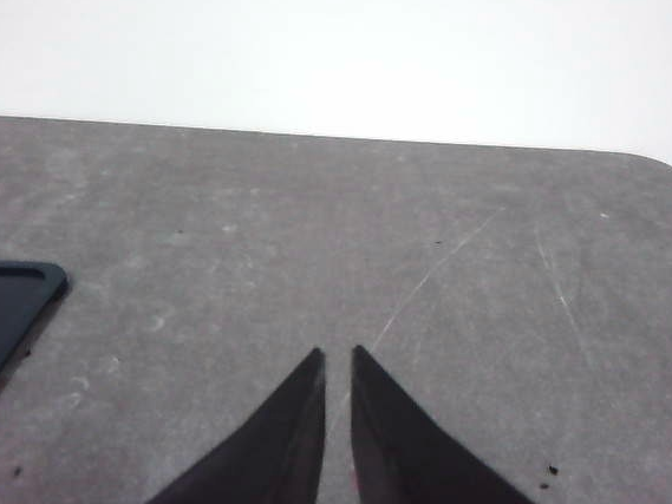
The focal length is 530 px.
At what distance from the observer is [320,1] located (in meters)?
0.637

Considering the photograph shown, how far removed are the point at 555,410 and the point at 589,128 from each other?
0.552 meters

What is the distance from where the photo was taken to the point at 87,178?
1.757ft

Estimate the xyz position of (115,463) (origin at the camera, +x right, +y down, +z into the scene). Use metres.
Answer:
(-0.105, 0.100, 0.257)

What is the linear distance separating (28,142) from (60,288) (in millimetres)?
331

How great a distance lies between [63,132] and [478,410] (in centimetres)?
58.4

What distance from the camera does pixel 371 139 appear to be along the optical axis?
73.0 centimetres

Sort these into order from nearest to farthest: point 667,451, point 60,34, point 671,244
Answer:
point 667,451 < point 671,244 < point 60,34

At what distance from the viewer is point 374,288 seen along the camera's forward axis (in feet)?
1.343

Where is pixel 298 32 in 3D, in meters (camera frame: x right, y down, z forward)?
(-0.047, -0.272, 0.653)

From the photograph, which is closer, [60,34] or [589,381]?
[589,381]

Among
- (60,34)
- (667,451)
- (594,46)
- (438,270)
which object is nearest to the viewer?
(667,451)

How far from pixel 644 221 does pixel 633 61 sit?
26.0 cm

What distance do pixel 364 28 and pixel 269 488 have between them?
2.174ft

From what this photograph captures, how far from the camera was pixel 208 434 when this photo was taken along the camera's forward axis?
276 millimetres

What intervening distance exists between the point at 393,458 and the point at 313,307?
30.4 cm

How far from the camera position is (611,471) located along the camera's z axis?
0.279m

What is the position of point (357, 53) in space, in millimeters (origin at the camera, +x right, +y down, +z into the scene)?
(27, -252, 671)

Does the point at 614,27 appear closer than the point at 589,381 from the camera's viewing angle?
No

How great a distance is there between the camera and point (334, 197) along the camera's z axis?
0.551m

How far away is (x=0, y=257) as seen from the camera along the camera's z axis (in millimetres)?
400

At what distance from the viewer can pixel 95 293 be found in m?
0.372
